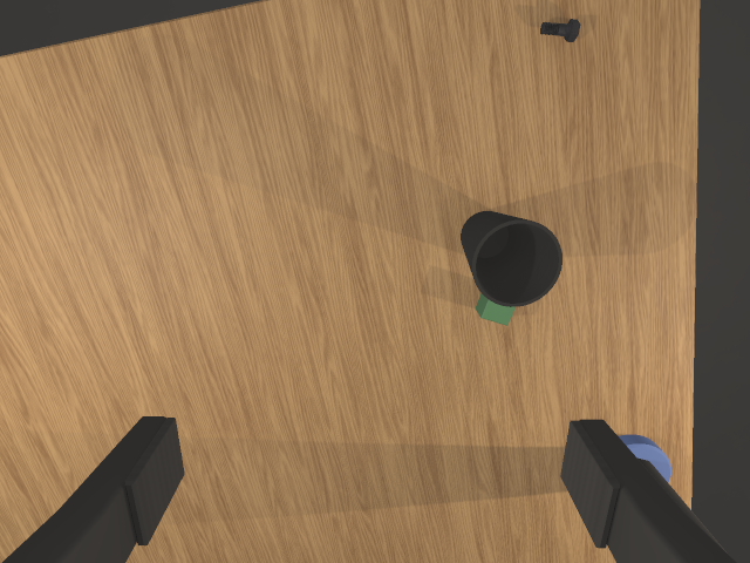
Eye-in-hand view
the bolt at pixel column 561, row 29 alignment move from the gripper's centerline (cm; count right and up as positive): [16, 12]
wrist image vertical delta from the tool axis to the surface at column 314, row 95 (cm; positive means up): 7
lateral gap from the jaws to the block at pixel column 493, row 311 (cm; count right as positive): 12
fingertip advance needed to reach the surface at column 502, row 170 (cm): 40
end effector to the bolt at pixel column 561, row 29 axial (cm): 39
